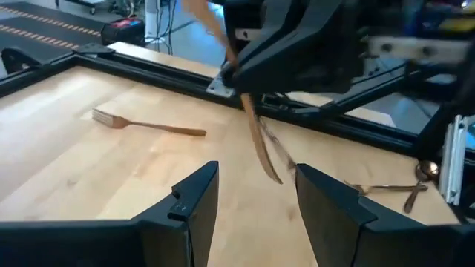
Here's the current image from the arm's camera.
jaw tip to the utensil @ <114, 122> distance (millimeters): 340
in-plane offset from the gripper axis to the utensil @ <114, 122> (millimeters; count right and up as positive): -208, -52
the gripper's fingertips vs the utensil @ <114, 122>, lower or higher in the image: lower
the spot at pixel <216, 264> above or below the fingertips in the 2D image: below
